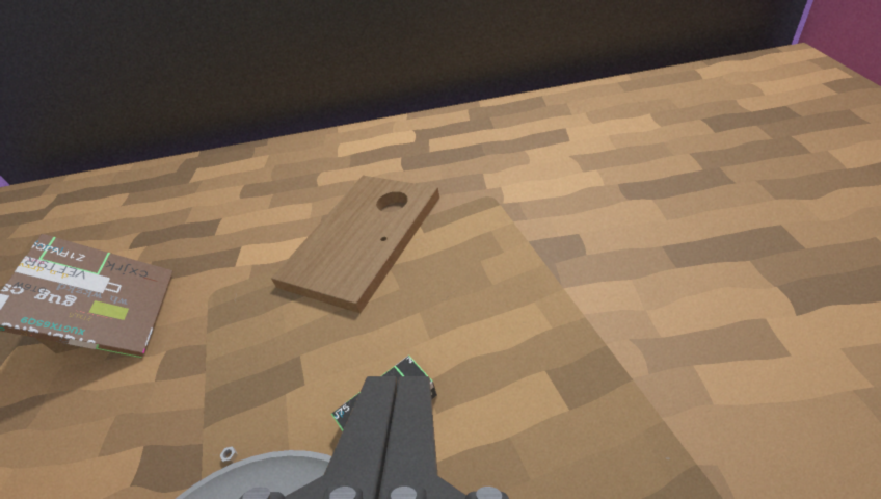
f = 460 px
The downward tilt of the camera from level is 44°.
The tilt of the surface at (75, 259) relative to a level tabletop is 44°.
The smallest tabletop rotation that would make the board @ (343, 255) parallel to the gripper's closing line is 65°.
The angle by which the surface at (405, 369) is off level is 0°.
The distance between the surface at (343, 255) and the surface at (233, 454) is 0.197 meters.
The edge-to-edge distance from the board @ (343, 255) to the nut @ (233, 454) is 0.141 meters.
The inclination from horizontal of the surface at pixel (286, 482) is 26°.
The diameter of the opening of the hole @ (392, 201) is 0.036 meters.
